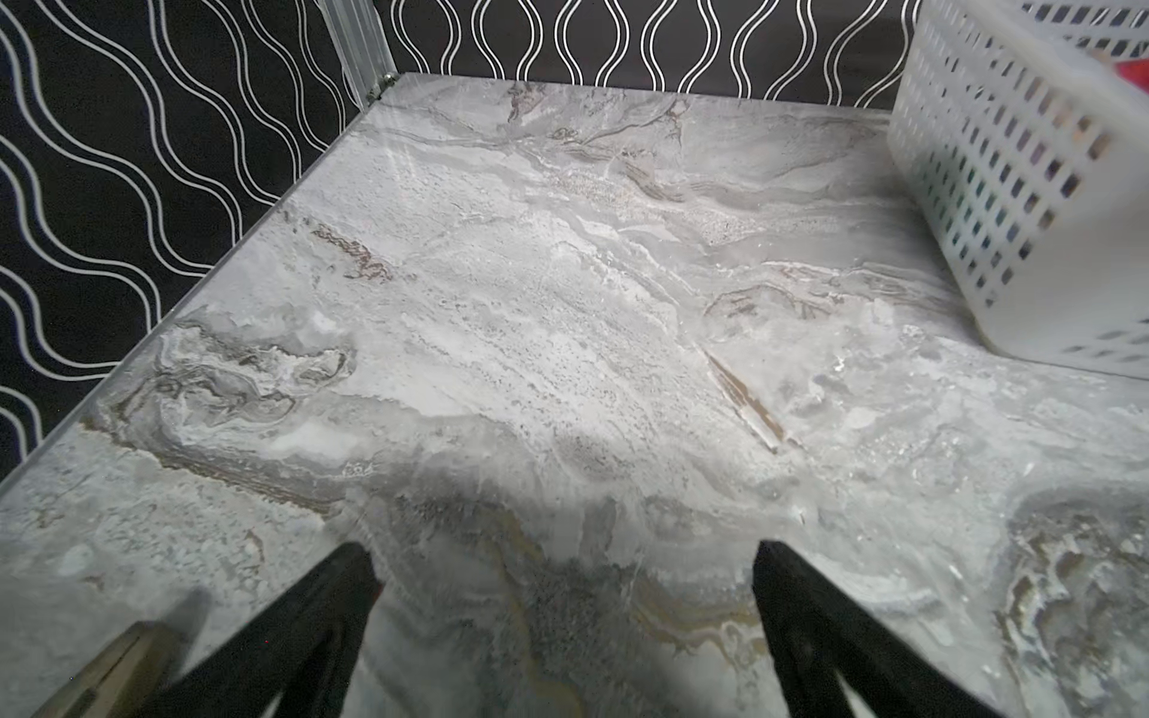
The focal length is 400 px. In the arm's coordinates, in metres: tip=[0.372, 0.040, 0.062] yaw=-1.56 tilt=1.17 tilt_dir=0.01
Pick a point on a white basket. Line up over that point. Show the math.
White basket: at (1019, 128)
Going straight down, the gripper lands at: (565, 608)
Gap right in the picture ≈ 0.190 m
Gap up in the picture ≈ 0.150 m
Picture right, in the arm's axes = (cos(yaw), sin(yaw)) = (cos(-1.56), sin(-1.56)) = (0.011, -1.000)
Picture up, in the arm's axes = (-sin(yaw), cos(yaw)) = (1.000, 0.011)
Move = gap right · picture right + gap up · picture up = 0.190 · (0.011, -1.000) + 0.150 · (1.000, 0.011) = (0.152, -0.188) m
Goal = tip + move = (0.372, 0.040) + (0.152, -0.188) = (0.524, -0.148) m
Distance to move = √(0.152² + (-0.188)²) = 0.242 m
Lined up to begin with (within 0.02 m)? 0.242 ≥ 0.02, so no
